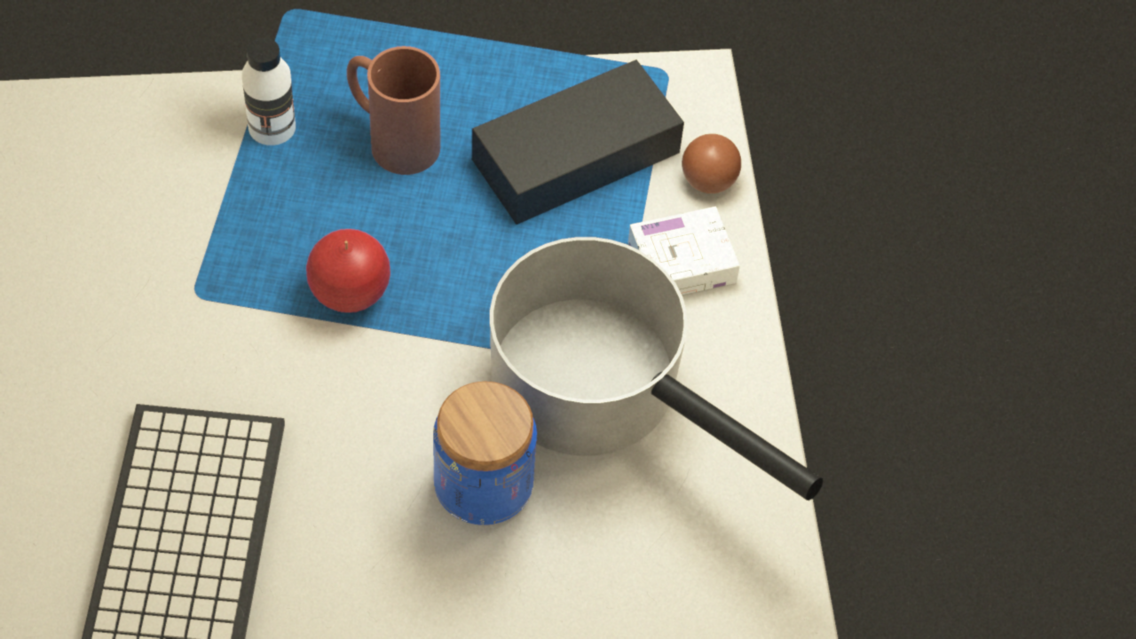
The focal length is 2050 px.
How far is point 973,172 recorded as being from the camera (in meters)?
2.794

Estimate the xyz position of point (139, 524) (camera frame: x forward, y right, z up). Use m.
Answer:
(1.727, -0.360, -0.173)

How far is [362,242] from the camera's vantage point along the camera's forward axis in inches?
72.01

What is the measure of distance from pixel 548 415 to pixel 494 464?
9.7 cm

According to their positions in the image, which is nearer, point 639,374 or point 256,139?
point 639,374

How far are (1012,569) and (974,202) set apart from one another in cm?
54.6

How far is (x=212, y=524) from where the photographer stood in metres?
1.727

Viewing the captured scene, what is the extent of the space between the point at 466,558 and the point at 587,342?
24.1 cm

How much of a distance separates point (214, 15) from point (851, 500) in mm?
1127

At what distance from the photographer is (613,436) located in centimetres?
177.5

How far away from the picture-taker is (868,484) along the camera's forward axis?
8.276 feet

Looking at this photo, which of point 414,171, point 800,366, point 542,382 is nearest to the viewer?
point 542,382

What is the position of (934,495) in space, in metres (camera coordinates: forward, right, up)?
(2.518, 0.450, -0.216)

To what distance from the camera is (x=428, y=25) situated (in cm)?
289.2

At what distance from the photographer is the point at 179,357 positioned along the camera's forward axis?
72.24 inches

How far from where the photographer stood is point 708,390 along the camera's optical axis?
1.842 metres

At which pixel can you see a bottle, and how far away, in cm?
(268,93), 190.3 cm

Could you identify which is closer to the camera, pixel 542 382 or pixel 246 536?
pixel 246 536
